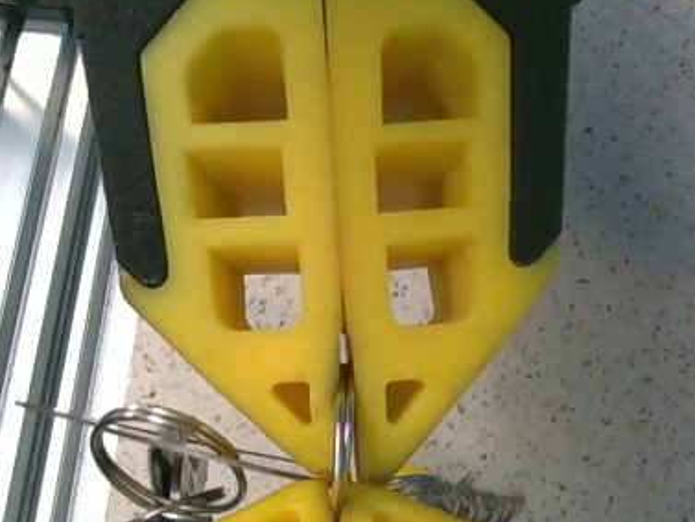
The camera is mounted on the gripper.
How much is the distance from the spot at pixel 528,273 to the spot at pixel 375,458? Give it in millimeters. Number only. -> 30
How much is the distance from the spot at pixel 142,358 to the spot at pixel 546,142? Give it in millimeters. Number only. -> 240
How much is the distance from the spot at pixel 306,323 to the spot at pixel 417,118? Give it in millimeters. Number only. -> 32
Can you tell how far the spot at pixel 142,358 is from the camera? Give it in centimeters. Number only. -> 29.1
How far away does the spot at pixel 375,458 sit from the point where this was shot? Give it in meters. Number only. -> 0.092
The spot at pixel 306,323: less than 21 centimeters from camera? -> yes
